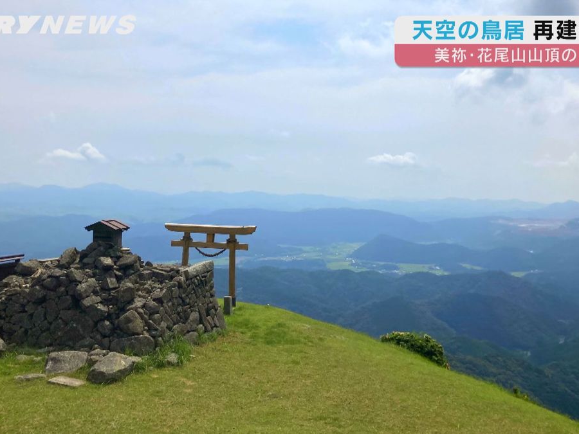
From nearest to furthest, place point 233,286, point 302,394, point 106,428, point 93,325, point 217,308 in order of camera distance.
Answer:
point 106,428 < point 302,394 < point 93,325 < point 217,308 < point 233,286

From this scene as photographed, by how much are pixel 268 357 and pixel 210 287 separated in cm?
582

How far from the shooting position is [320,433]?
13394 mm

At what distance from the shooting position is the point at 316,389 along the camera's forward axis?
675 inches

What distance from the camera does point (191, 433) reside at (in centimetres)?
1318

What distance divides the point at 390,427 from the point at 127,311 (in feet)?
39.0

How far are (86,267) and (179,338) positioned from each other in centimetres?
540

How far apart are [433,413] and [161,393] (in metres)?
9.62

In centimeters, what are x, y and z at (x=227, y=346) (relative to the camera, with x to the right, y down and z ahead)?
(-293, 622, 2168)

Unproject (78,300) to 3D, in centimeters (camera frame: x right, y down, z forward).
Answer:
(-900, 360, 1996)

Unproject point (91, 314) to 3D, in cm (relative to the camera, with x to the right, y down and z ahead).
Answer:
(-835, 412, 1961)

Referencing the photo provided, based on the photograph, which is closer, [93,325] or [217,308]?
[93,325]

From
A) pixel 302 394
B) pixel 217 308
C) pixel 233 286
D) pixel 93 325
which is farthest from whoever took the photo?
pixel 233 286

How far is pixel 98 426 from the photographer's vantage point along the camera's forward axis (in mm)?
13486

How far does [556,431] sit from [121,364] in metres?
16.2

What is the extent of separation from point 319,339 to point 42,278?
44.6 feet

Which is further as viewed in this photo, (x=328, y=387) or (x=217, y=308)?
(x=217, y=308)

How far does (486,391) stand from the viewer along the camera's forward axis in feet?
64.6

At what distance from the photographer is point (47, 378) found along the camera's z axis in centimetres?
1704

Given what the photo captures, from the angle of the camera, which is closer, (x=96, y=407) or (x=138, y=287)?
(x=96, y=407)

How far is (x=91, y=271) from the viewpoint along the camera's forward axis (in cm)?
2095

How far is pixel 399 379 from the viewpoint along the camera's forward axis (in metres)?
19.2

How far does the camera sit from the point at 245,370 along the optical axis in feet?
62.0
